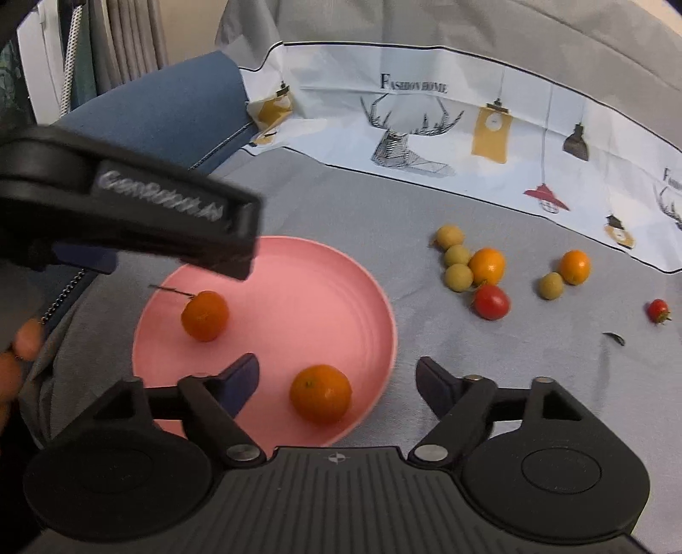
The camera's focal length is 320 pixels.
what is distance of the surface at 114,431 to the camera
Roughly is fine. Spell it out.
Answer:
Five centimetres.
what is distance of the surface at 581,286 to the camera
Roughly is fine. Spell it out.
Answer:
Twenty-eight centimetres.
what is distance of the surface at 556,411 to the camera
Roughly is fine. Spell it out.
Answer:
Seven centimetres.
what is distance of the surface at 501,172 to the camera
Roughly is fine. Spell it out.
Answer:
Forty-three centimetres.
